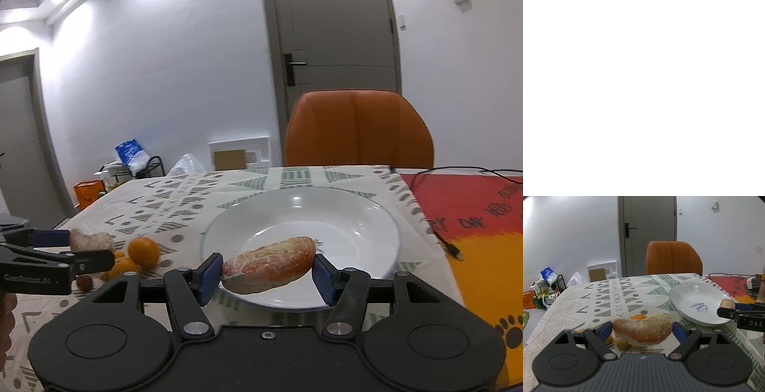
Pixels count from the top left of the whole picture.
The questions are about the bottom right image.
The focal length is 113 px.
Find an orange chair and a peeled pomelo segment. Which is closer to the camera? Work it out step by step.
Orange chair: at (672, 257), depth ≈ 78.2 cm
Peeled pomelo segment: at (642, 330), depth ≈ 13.1 cm
Compare the depths: 13.1 < 78.2
Closer: peeled pomelo segment
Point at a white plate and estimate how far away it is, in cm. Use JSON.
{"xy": [692, 292], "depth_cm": 34.8}
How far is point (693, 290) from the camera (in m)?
0.351
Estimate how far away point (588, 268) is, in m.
1.481
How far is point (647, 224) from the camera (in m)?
1.385
